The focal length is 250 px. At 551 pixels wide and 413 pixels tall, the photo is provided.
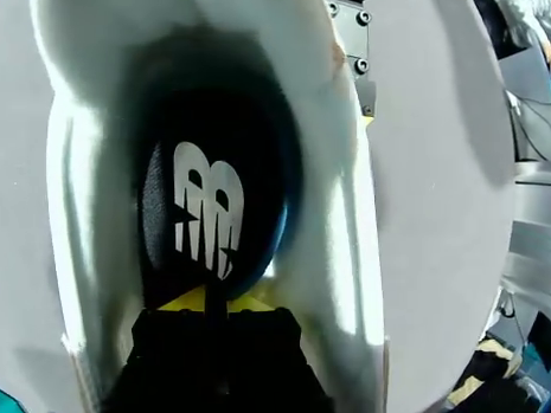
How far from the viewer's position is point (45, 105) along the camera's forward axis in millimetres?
100

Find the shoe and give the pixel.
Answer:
(88, 160)

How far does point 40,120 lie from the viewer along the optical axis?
10.0 centimetres

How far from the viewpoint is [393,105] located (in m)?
0.149

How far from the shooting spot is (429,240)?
0.551 feet

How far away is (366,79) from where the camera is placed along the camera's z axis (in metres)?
0.082

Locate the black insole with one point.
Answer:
[206, 208]

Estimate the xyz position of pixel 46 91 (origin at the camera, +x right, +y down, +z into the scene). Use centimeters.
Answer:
(-14.5, -7.6, 9.9)

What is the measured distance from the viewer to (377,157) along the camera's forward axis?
0.149 meters

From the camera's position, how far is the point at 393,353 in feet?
0.582

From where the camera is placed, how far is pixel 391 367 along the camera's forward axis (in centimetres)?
18.1

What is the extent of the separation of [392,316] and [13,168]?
0.988ft

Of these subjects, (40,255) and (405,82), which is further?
(405,82)

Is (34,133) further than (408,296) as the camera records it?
No

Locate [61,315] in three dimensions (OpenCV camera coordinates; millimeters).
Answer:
(-147, 83, 117)

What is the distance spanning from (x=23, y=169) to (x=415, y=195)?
0.272 meters

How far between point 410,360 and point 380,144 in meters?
0.203

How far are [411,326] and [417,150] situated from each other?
5.60 inches

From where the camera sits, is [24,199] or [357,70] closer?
[357,70]
